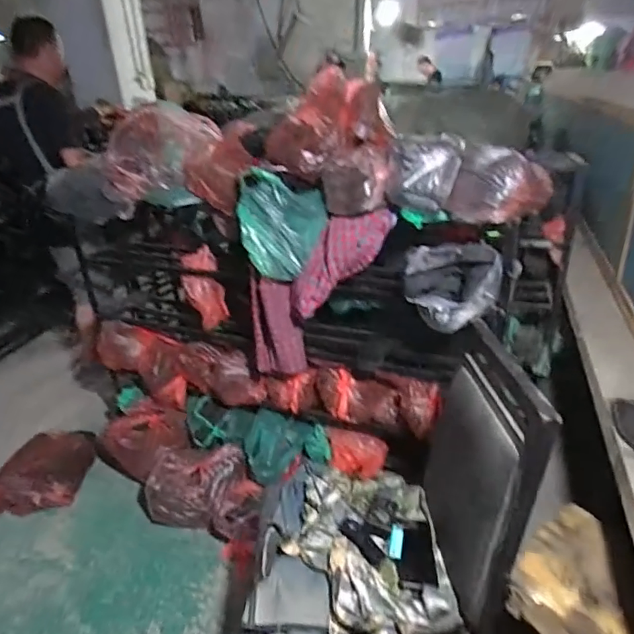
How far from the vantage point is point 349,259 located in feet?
4.280

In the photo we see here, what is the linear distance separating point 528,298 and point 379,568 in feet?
4.479

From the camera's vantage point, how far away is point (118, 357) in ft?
6.175

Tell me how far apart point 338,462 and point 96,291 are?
1.310 m

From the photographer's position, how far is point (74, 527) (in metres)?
1.721

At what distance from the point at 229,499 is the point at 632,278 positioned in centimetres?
150.8

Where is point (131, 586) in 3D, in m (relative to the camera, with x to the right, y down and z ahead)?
(-0.590, 0.858, 1.540)

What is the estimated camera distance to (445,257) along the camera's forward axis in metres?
1.297

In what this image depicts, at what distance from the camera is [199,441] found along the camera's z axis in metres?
1.872

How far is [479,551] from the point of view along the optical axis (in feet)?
2.985

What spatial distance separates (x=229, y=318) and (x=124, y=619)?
3.284ft

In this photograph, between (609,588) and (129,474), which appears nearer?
(609,588)

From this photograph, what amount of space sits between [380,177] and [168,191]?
0.698 metres

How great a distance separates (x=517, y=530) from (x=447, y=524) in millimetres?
249

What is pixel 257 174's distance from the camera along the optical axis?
126.5 cm

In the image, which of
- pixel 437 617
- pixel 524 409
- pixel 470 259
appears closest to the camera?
pixel 524 409

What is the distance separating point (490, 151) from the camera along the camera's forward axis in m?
1.133

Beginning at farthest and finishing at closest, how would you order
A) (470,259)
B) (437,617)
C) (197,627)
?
(197,627) > (470,259) > (437,617)

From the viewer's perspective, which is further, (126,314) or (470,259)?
(126,314)

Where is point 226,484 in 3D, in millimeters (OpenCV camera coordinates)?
(-325, 601, 1741)

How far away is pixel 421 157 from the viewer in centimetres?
114.7

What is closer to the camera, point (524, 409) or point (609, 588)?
point (524, 409)

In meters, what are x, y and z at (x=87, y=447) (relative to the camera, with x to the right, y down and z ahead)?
(-0.905, 0.512, 1.905)
